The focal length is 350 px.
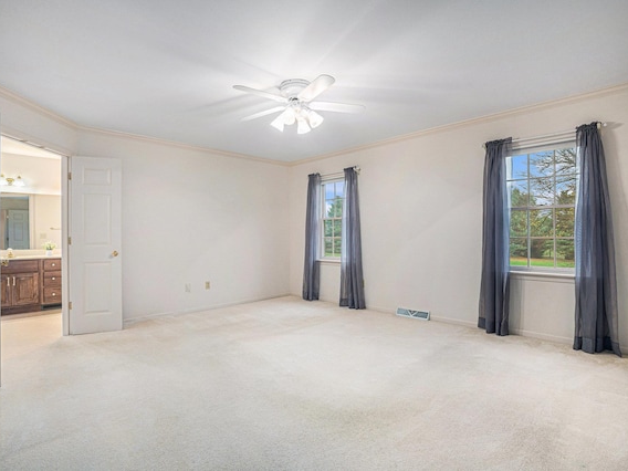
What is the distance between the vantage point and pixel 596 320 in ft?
11.4

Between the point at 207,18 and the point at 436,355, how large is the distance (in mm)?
3367

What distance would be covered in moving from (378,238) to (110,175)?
3.77 meters

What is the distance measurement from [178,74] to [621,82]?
13.3ft

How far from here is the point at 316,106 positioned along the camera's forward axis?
3.31m

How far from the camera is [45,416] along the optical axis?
227 centimetres

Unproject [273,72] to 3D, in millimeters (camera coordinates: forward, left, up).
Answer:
(2978, 343, 1380)

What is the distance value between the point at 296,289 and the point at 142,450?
4.79m

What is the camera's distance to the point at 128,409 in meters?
2.37

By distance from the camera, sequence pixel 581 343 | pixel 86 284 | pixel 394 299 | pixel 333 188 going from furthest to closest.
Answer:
1. pixel 333 188
2. pixel 394 299
3. pixel 86 284
4. pixel 581 343

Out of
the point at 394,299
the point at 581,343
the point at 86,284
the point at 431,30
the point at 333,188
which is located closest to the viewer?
the point at 431,30

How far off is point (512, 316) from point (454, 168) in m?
1.92

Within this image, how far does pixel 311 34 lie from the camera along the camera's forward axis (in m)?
2.43

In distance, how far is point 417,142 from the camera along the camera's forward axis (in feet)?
16.2

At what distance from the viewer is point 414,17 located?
2.26 metres

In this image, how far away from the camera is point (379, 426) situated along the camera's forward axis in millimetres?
2175

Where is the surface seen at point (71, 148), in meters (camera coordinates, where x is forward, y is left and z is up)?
(4.25, 2.97, 1.06)

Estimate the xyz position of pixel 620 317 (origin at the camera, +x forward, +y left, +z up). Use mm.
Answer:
(3462, -2953, -795)

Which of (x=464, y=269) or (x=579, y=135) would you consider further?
(x=464, y=269)

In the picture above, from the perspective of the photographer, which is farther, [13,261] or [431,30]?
[13,261]

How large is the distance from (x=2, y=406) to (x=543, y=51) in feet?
15.4

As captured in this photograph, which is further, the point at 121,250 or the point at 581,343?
the point at 121,250

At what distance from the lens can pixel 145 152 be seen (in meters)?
4.91
